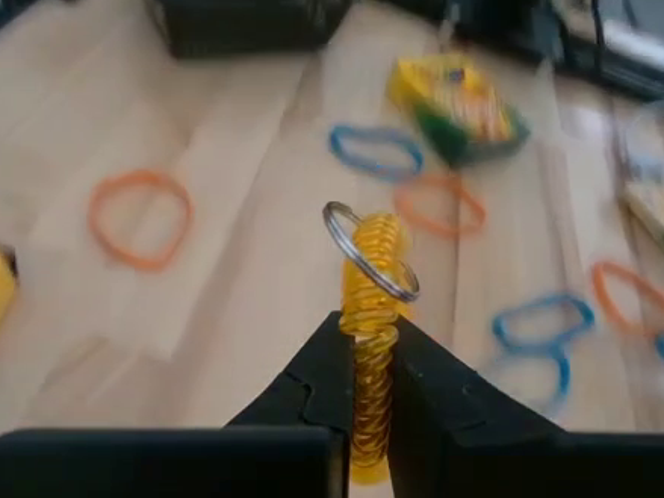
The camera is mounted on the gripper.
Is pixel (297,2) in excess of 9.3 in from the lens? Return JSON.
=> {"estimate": true}
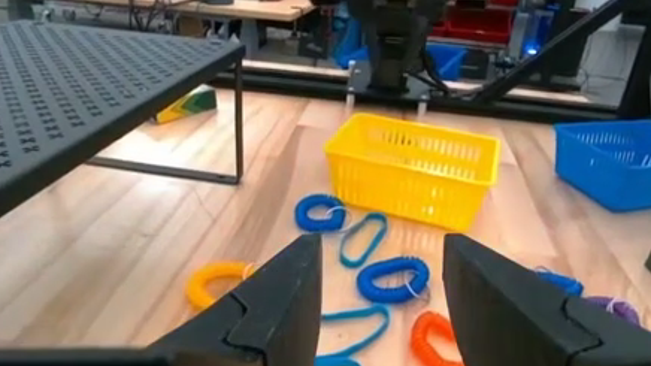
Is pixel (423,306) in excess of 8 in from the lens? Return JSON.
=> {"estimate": true}
